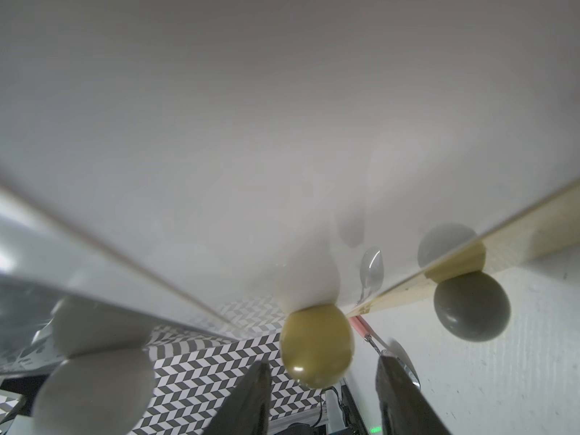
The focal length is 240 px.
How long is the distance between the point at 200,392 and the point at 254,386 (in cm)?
68.9

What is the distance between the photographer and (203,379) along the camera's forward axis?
61.9 centimetres

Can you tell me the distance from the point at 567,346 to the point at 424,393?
5.07 inches

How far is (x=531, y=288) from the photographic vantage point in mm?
107

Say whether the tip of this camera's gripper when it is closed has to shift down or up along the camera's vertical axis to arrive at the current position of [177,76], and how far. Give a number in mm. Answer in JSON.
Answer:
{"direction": "up", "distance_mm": 66}

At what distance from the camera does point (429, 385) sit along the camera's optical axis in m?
0.19

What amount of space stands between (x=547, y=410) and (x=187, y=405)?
721mm

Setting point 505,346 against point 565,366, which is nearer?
point 565,366

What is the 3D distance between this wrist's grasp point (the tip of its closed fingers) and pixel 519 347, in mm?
108

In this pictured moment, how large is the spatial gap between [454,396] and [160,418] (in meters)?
0.70

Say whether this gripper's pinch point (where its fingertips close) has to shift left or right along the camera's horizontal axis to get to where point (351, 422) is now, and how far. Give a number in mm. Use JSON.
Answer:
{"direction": "right", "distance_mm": 97}

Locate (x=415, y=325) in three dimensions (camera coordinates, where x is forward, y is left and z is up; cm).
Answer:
(19.5, -10.2, -8.2)

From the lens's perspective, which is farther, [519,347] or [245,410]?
[519,347]

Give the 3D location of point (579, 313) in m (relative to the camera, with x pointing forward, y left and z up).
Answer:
(0.091, -0.113, -0.035)

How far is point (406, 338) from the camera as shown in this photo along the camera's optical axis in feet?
0.69

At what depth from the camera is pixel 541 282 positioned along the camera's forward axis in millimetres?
103

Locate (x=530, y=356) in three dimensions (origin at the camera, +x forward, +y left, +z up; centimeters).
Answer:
(11.1, -11.4, -6.2)

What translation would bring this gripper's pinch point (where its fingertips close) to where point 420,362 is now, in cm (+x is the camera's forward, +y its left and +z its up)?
(10.2, -9.9, -5.8)

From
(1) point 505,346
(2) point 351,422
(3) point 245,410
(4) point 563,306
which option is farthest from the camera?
(2) point 351,422

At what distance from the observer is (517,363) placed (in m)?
0.12

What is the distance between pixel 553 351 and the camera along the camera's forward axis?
0.10m

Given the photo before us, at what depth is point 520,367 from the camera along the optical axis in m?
0.12

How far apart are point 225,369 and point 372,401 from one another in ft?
1.42

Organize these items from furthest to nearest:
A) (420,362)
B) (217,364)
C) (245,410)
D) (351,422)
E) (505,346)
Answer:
1. (217,364)
2. (351,422)
3. (420,362)
4. (505,346)
5. (245,410)

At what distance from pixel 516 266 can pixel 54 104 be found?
0.16 metres

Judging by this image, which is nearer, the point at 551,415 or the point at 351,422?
the point at 551,415

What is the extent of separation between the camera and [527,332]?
0.363 feet
